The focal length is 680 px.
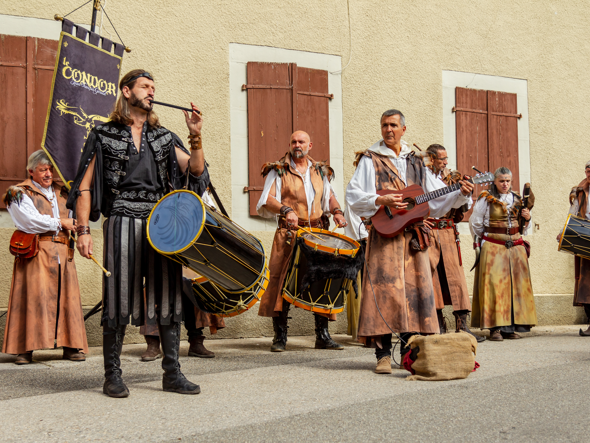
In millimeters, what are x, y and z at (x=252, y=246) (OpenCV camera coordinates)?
(-278, 160, 4439)

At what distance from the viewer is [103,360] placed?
4731 millimetres

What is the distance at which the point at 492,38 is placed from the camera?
388 inches

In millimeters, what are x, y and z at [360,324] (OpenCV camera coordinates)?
(491, 780, 5157)

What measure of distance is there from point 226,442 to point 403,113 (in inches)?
268

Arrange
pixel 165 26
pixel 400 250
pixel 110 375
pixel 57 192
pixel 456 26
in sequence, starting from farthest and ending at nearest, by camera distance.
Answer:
1. pixel 456 26
2. pixel 165 26
3. pixel 57 192
4. pixel 400 250
5. pixel 110 375

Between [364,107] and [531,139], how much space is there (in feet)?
9.50

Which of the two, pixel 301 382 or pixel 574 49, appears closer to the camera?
pixel 301 382

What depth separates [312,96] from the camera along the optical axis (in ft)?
27.7

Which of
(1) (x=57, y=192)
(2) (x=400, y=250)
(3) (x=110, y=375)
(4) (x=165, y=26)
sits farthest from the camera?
(4) (x=165, y=26)

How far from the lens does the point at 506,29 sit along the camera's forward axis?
9933 mm

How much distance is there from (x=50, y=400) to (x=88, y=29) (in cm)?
394

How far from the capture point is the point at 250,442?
3030 mm

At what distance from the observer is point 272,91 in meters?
8.22

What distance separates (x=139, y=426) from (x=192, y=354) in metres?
2.92

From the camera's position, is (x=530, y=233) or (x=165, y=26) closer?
(x=165, y=26)

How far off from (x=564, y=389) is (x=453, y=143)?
5632 millimetres

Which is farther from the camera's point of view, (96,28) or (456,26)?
(456,26)

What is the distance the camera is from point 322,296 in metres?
6.28

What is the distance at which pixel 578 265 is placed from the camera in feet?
27.3

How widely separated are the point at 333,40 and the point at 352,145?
135 cm

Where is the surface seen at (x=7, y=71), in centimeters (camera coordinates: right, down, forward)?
(-292, -153, 691)

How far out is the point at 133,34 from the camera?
758 cm
